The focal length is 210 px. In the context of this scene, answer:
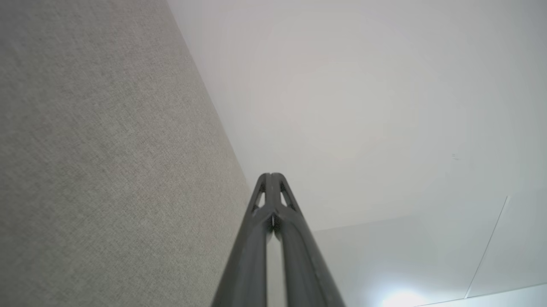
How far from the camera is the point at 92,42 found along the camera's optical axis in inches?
7.39

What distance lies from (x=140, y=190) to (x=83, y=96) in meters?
0.092

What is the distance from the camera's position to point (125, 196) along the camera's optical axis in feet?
0.591

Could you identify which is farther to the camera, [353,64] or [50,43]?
[353,64]

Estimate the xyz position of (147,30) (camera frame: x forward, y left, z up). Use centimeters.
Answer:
(27.1, 16.1, 14.6)

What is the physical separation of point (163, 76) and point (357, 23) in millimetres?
434

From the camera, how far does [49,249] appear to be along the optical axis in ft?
0.409

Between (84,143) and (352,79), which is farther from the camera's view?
(352,79)

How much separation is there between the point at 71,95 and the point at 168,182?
0.115m

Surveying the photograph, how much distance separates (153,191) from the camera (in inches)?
8.28

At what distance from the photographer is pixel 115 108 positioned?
193 mm

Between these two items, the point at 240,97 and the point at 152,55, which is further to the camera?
the point at 240,97

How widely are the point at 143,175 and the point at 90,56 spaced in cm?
11.6

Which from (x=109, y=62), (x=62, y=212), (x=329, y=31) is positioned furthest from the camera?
(x=329, y=31)

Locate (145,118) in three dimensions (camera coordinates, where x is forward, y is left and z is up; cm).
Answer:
(22.5, 13.5, 2.7)

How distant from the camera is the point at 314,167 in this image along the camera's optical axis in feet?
2.275

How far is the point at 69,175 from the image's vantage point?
14.5 centimetres

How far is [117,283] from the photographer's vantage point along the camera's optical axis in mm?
158

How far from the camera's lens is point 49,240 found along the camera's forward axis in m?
0.126

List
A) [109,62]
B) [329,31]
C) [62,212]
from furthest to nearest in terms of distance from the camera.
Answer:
[329,31], [109,62], [62,212]

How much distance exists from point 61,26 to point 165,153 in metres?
0.139

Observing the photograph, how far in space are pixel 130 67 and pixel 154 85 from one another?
34 mm

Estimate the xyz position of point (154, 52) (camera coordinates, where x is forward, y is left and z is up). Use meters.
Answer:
(0.273, 0.151, 0.118)
